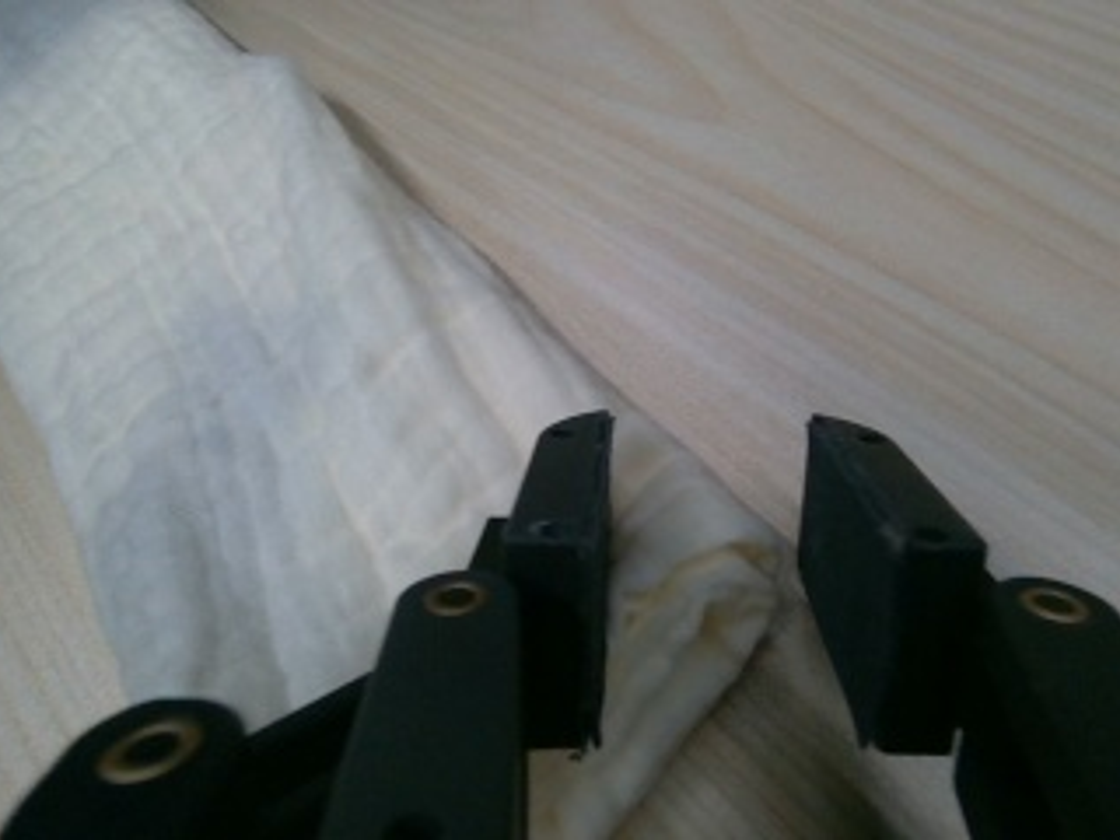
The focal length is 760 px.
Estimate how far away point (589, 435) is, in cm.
8.8
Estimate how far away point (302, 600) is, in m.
0.089
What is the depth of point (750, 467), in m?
0.118
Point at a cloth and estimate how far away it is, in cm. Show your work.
Location: (292, 376)
Opposite edges: (91, 583), (436, 225)
Size in the image = sqrt((436 - 91)**2 + (583 - 225)**2) = 497 px
Physical size ~ 7.5 cm
Depth = focal length * physical size / size in the image = 760 * 7.5 / 497 = 11.5 cm
